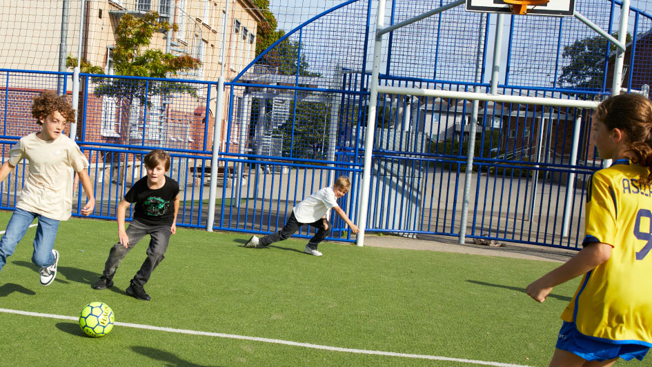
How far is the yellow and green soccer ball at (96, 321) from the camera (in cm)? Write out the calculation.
Endpoints: (78, 319), (114, 319)
Actual size ≈ 24.3 cm
Size in the image = 114 - 78 = 36 px
Focal length ≈ 660 px
Distance from the camera = focal length · actual size / size in the image = 660 · 24.3 / 36 = 445.5 cm
